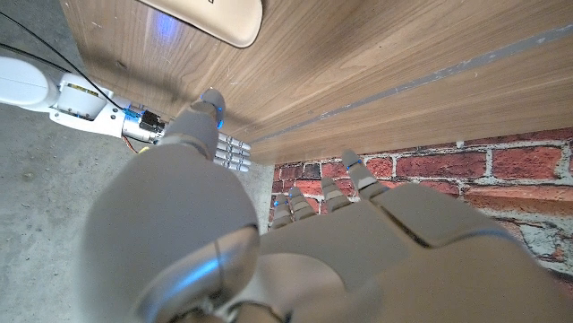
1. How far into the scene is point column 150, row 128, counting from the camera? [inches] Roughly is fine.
Depth: 15 inches.
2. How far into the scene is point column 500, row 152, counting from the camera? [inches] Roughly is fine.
Depth: 16 inches.
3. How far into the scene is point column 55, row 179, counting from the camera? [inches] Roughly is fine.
Depth: 26 inches.
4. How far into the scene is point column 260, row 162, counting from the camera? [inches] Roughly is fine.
Depth: 41 inches.
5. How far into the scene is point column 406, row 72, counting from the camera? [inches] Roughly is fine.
Depth: 12 inches.
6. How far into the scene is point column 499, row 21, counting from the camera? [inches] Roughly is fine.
Depth: 8 inches.
